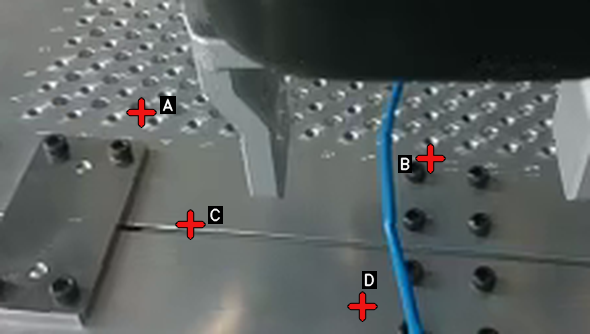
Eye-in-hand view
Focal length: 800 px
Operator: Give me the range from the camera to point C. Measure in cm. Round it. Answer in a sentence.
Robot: It's roughly 36 cm from the lens.
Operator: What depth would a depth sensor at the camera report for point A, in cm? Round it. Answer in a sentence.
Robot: It's about 42 cm away.
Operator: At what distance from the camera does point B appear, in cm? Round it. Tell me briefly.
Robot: Approximately 39 cm.
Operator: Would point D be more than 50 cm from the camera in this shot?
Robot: No
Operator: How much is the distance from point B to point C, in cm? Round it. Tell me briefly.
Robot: Approximately 12 cm.
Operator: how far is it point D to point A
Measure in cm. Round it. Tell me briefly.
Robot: Just about 16 cm.
